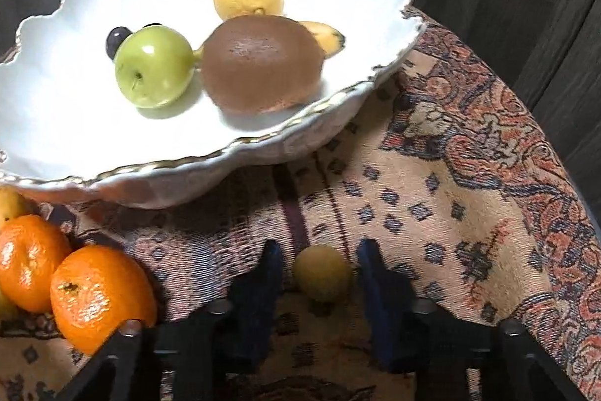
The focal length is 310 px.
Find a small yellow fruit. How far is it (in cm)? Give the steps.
Position in the image: (323, 272)
Endpoints: (304, 294), (342, 254)
Size in the image = √((342 - 304)² + (294 - 254)²) = 55 px
Real size ≈ 2.1 cm
Distance from the camera = focal length · real size / size in the image = 310 · 2.1 / 55 = 11.8 cm
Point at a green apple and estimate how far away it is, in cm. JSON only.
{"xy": [154, 68], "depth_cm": 12.8}
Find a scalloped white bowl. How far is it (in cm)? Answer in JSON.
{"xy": [68, 105], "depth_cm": 15.7}
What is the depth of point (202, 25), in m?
0.218
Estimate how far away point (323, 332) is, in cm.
10.8
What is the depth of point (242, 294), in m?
0.086
